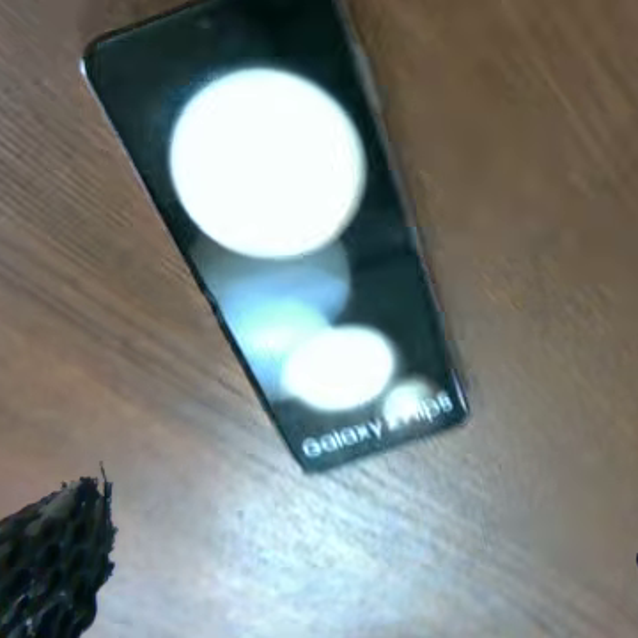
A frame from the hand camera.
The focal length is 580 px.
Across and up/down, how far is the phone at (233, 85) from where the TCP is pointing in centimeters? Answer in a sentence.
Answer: Aligning the claw with the phone in the gripper frame takes 4.1 cm to the left and 6.1 cm up.
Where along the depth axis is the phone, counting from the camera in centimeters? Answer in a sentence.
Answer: The image puts the phone at a depth of 15.3 cm.
